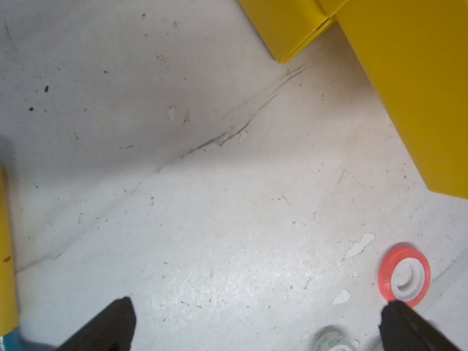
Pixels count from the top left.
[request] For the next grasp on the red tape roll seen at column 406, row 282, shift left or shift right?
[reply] Right.
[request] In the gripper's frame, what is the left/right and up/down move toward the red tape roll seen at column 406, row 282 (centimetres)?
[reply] Right: 14.3 centimetres; down: 12.2 centimetres.
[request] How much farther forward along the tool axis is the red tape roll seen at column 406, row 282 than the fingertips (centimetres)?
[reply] Approximately 11.8 centimetres.
